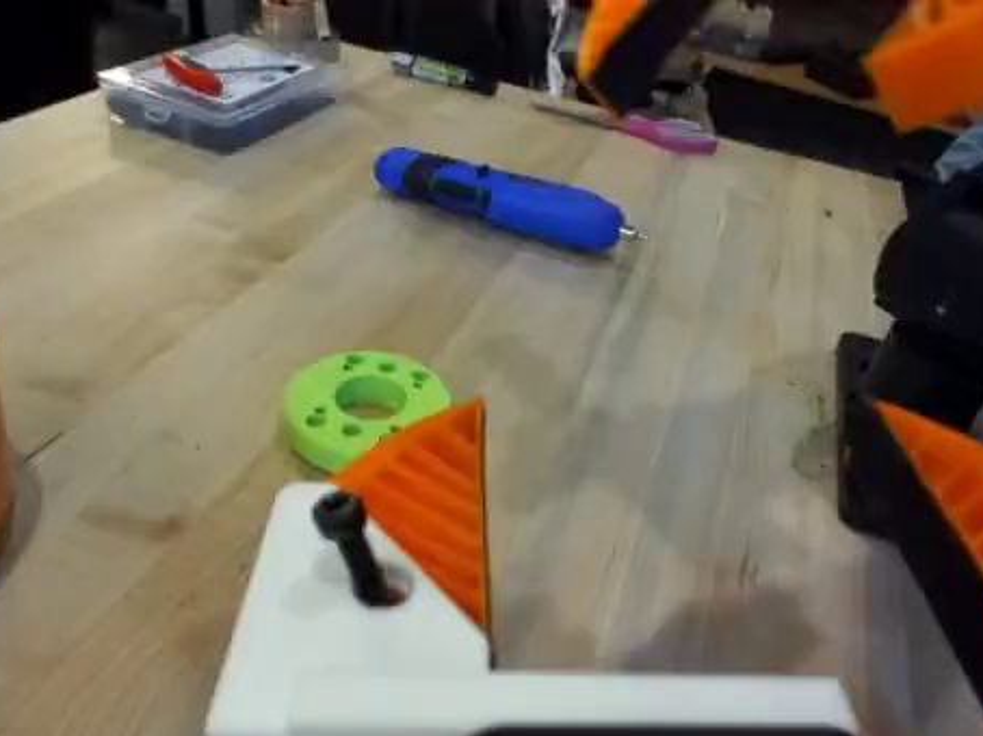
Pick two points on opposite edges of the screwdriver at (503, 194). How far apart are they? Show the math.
True span ≈ 4.1 cm
Endpoints: (495, 226), (510, 174)
Apparent span = √((510 - 495)² + (226 - 174)²) = 54 px
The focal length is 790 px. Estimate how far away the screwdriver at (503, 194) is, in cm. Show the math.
Depth = focal length · true span / apparent span = 790 · 4.1 / 54 = 60.0 cm
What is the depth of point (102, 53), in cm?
223.7
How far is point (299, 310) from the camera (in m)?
0.503
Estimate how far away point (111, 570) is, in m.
0.330
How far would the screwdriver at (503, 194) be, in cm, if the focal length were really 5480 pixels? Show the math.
Depth = focal length · true span / apparent span = 5480 · 4.1 / 54 = 416.1 cm
